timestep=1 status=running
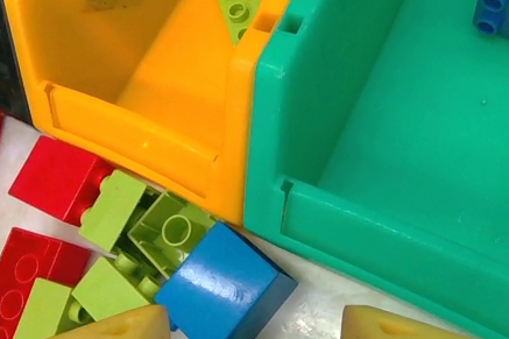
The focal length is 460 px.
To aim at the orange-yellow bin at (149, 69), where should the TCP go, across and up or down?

5.6 cm left, then 0.6 cm up

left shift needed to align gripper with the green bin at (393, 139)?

nope

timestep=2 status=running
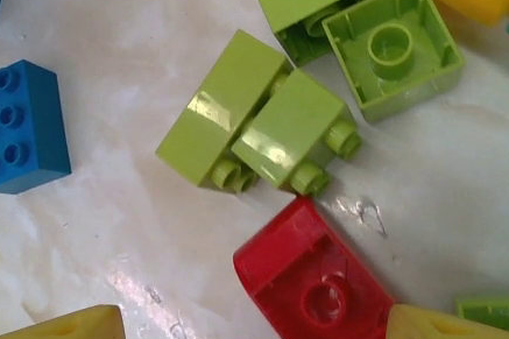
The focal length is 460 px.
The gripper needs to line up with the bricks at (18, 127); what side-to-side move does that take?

9.4 cm left

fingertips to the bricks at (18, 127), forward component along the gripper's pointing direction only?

~10.0 cm

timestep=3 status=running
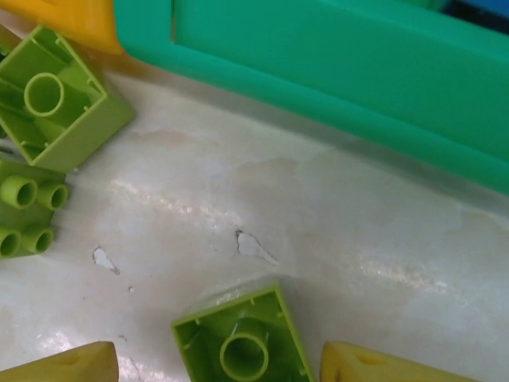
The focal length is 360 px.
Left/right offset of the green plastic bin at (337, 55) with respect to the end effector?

2.4 cm right

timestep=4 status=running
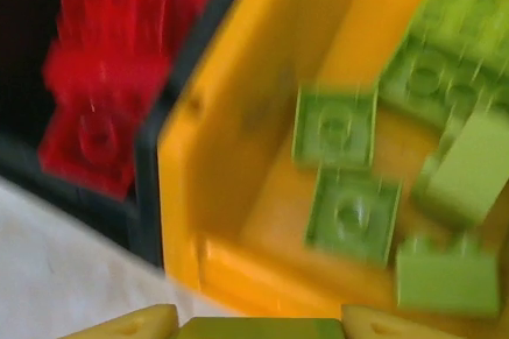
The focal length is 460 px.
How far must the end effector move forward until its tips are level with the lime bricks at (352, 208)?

~7.8 cm

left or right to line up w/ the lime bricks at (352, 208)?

right

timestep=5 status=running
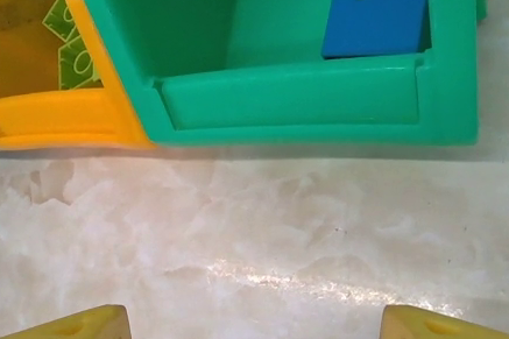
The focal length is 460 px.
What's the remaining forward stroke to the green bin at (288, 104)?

~7.4 cm

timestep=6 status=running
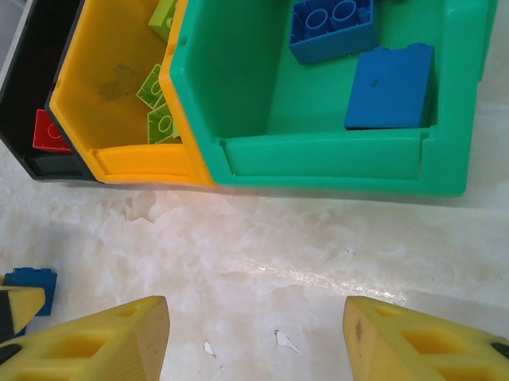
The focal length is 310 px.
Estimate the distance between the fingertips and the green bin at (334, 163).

~7.4 cm

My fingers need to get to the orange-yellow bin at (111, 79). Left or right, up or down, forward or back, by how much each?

11.0 cm left, then 4.8 cm up, then 18.7 cm forward

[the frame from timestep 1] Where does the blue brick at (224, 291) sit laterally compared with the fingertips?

1.1 cm left

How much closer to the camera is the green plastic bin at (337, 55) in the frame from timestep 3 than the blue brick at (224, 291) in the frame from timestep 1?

9.1 cm

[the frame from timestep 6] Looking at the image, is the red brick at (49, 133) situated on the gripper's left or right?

left

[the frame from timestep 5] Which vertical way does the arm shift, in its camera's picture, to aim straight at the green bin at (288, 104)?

up

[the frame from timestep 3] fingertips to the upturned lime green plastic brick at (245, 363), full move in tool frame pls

0.7 cm right, then 0.8 cm down, then 0.7 cm forward

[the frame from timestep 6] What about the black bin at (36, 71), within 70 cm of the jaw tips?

yep

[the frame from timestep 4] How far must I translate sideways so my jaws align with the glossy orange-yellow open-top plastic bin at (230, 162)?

0.8 cm left

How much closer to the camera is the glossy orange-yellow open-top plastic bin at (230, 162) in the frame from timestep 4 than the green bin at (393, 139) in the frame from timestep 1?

3.2 cm

